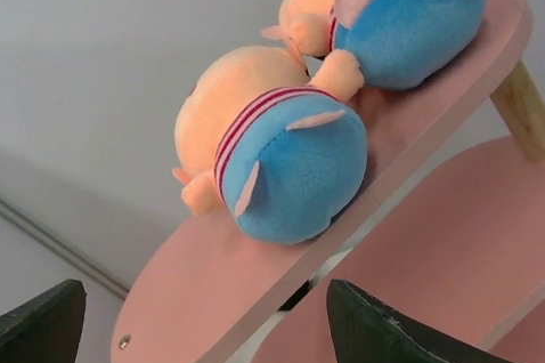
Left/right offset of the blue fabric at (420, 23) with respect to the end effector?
11.9 cm right
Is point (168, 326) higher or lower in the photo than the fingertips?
lower
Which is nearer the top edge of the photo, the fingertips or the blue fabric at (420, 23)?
the blue fabric at (420, 23)
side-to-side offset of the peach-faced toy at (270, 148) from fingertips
3.2 cm right
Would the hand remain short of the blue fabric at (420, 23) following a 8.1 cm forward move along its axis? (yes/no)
yes
